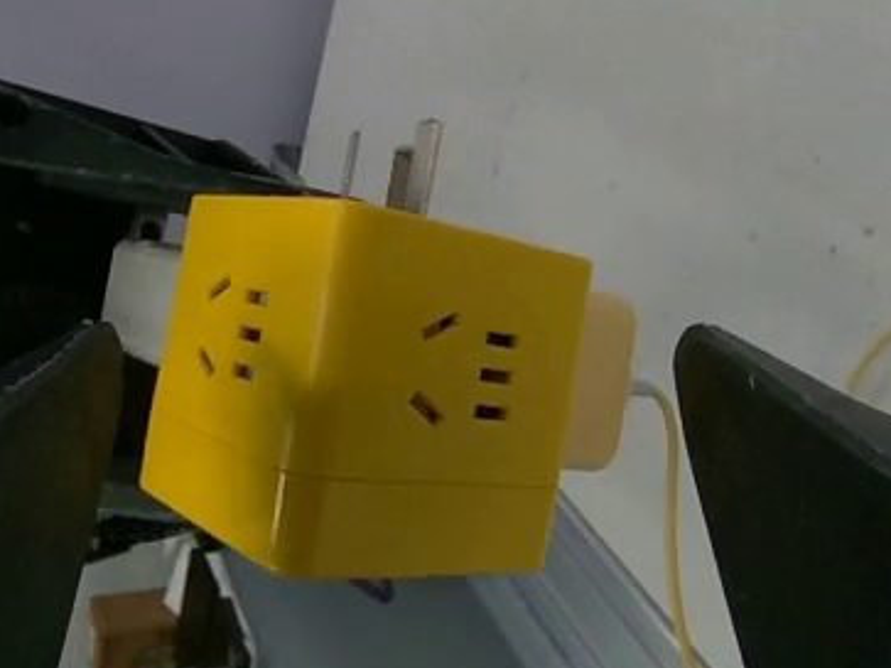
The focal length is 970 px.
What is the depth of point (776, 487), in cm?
11.0
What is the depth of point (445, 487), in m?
0.155
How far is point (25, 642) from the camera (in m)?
0.112
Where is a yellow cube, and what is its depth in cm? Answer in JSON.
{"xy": [369, 372], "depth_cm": 14.7}
